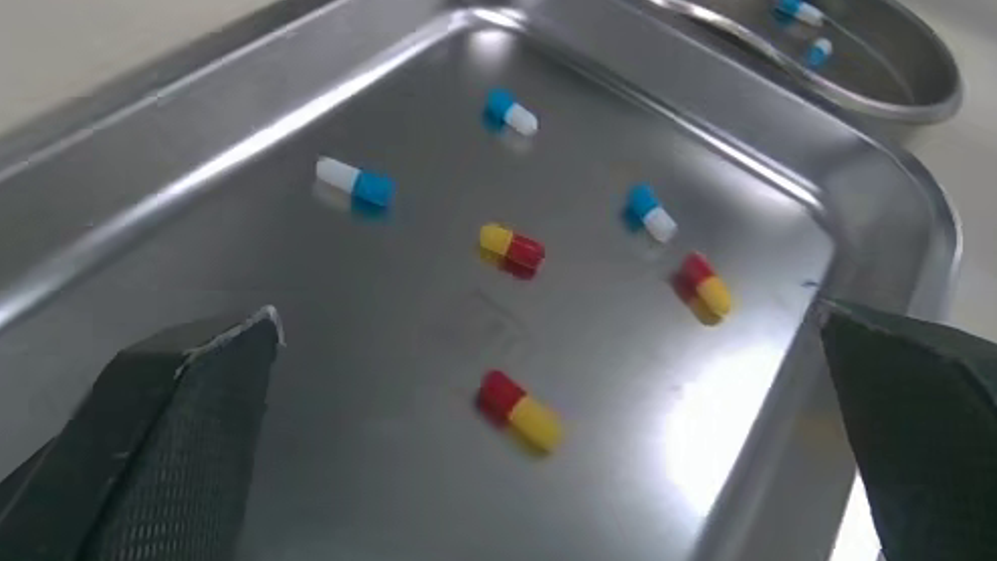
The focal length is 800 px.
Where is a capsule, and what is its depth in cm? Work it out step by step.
Pixel: (517, 414)
Endpoints: (483, 385), (558, 443)
Apparent span = √((558 − 483)² + (443 − 385)²) = 95 px
Real span ≈ 2.2 cm
Depth = focal length × real span ÷ apparent span = 800 × 2.2 ÷ 95 = 18.5 cm
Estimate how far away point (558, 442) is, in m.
0.186
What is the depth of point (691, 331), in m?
0.221
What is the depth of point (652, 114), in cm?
28.9
